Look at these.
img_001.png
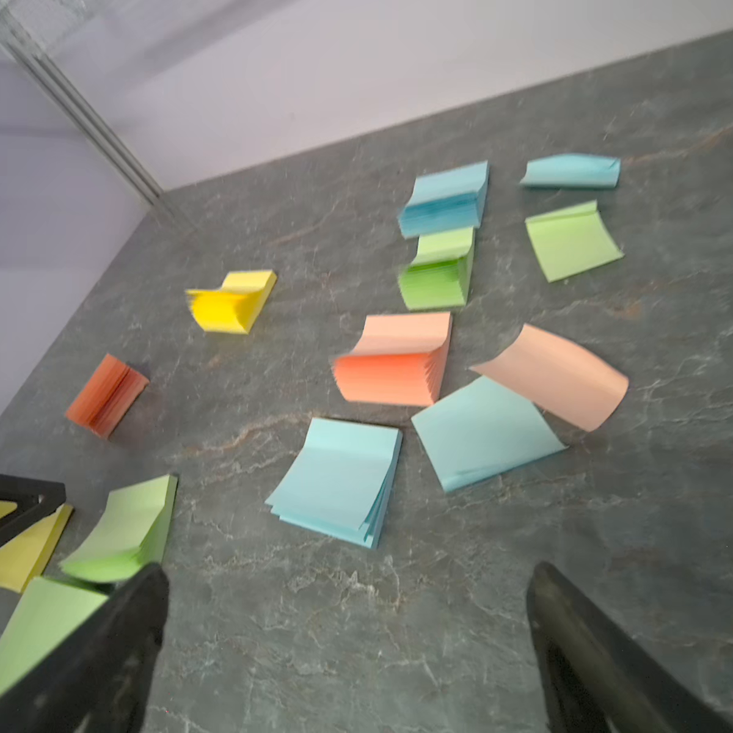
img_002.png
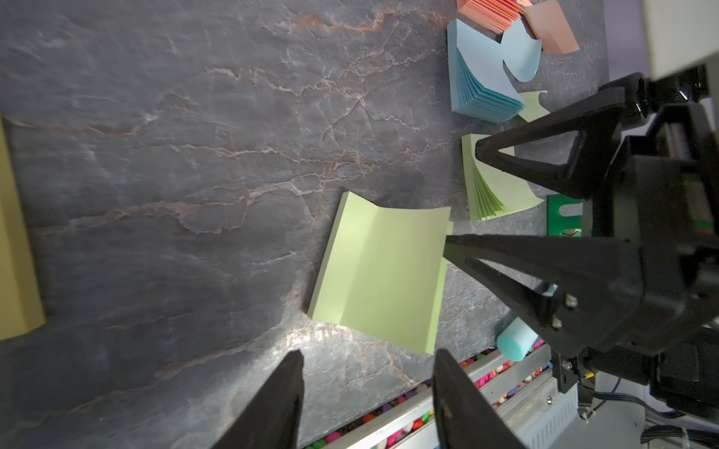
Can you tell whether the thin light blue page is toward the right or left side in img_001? right
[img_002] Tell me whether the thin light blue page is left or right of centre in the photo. right
